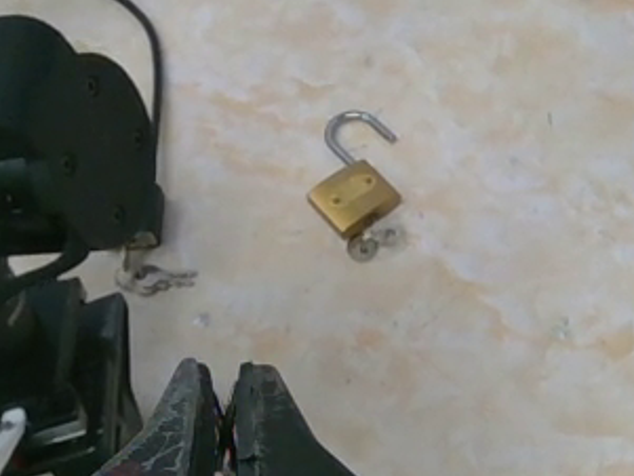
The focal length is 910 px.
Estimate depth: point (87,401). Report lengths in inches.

12.9 inches, roughly.

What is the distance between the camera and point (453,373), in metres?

About 0.421 metres from the camera.

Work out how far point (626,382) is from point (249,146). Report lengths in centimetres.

Just about 22.9 centimetres.

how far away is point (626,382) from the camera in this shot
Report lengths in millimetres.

Roughly 406 millimetres from the viewpoint.

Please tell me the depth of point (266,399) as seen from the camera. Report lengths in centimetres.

That's 12.2 centimetres.

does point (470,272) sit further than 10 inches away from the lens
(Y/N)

Y

